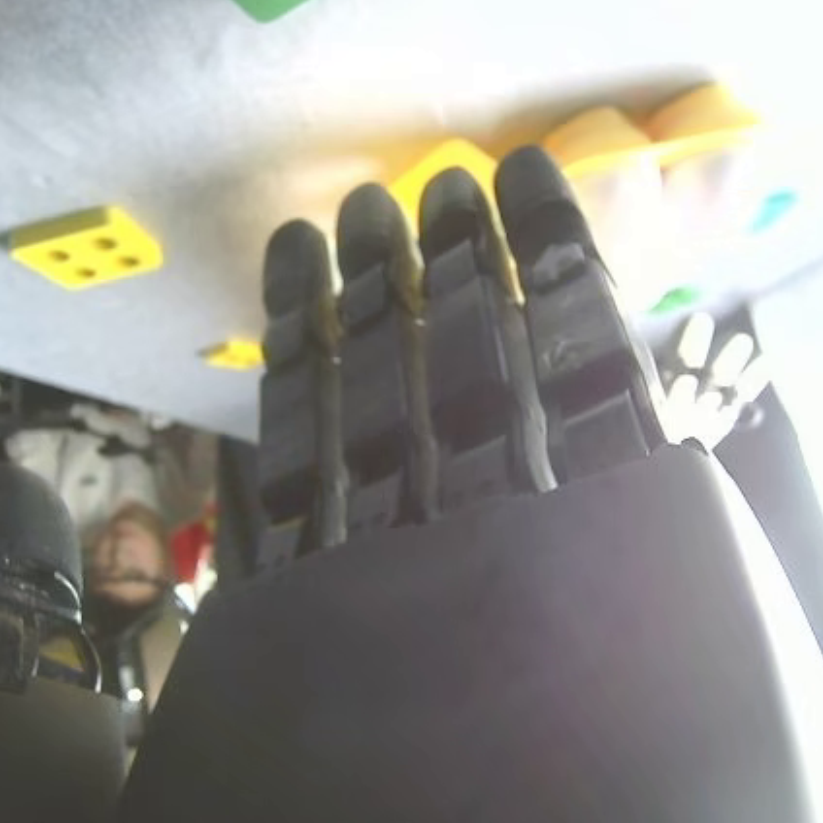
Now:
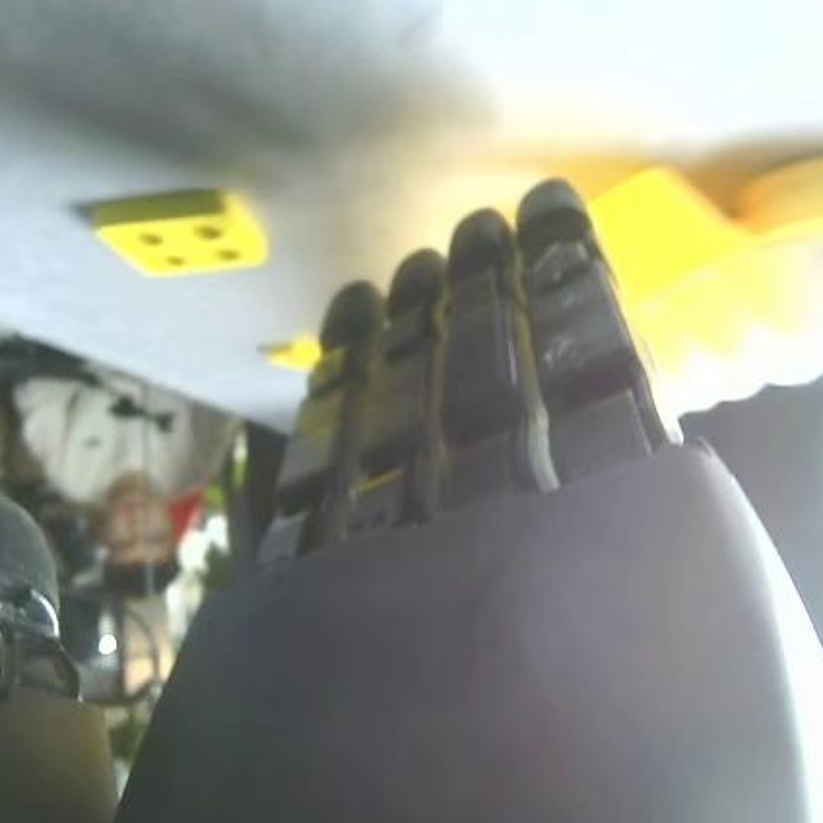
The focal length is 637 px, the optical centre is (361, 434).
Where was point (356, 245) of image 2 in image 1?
[237, 241]
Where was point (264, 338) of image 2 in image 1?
[198, 341]
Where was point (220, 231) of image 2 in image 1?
[115, 241]
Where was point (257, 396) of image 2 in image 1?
[211, 403]
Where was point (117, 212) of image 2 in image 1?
[25, 235]
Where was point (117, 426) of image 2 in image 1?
[109, 463]
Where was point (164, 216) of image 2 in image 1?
[64, 233]
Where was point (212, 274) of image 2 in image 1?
[122, 281]
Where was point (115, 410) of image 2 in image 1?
[105, 450]
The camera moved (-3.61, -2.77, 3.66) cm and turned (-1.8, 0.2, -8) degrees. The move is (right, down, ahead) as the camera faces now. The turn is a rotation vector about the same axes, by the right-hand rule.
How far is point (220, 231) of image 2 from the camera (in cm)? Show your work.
Same point in image 1: (115, 241)
Lens distortion: small
Corrected for the turn = (115, 241) rotated by (1.8, -0.2, 8) degrees = (141, 186)
Disparity in x = 141 - 220 = -79 px
Pixels from centre = 141 - 361 = -220 px
Depth = (focal length * move right - pixels from centre * move ahead) / disparity = (637 * (-3.61) - (-220) * 3.66) / (-79) = (-2299.57 - (-805.2)) / (-79) = -1494.37 / (-79) = 18.9 cm
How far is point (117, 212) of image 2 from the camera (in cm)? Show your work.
Same point in image 1: (25, 235)
Lens distortion: small
Corrected for the turn = (25, 235) rotated by (1.8, -0.2, 8) degrees = (51, 167)
Disparity in x = 51 - 117 = -66 px
Pixels from centre = 51 - 361 = -310 px
Depth = (focal length * move right - pixels from centre * move ahead) / disparity = (637 * (-3.61) - (-310) * 3.66) / (-66) = (-2299.57 - (-1134.6)) / (-66) = -1164.97 / (-66) = 17.7 cm
